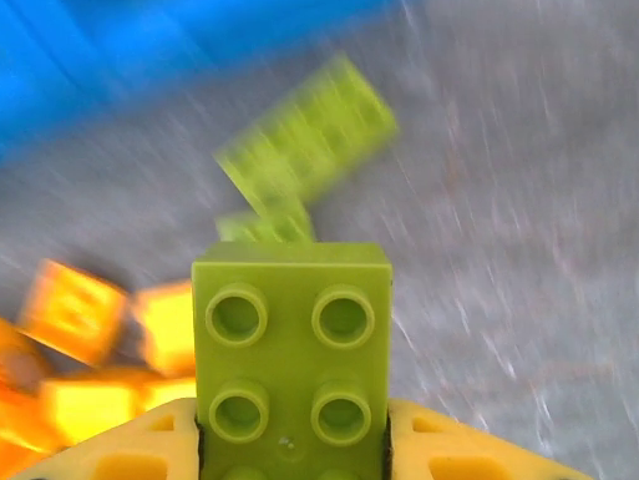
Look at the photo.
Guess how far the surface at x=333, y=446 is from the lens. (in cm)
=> About 7.9cm.
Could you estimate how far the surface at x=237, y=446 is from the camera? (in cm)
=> Close to 7.8cm.
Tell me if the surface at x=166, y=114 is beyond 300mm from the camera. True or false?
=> False
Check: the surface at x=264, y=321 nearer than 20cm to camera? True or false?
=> True
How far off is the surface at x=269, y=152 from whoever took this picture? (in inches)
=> Roughly 7.3in from the viewpoint.
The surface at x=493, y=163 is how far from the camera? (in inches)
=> It's roughly 7.9in from the lens.
